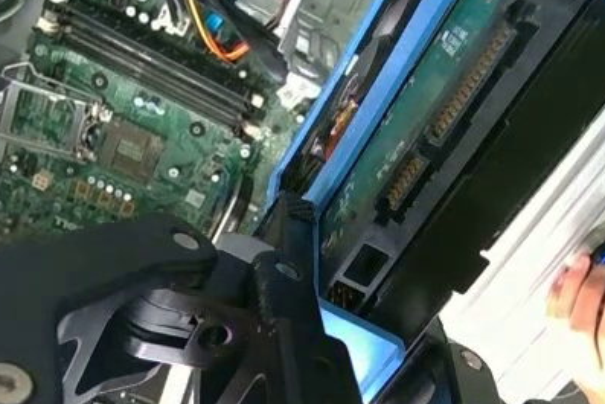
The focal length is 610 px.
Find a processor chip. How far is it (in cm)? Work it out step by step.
Location: (131, 151)
Opposite edges: (105, 139), (156, 162)
Apparent span = √((156 - 105)² + (162 - 139)²) = 56 px
Physical span ≈ 4.1 cm
Distance from the camera = focal length · physical span / apparent span = 610 · 4.1 / 56 = 44.7 cm
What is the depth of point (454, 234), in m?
0.122
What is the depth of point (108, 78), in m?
0.425
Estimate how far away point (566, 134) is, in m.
0.110
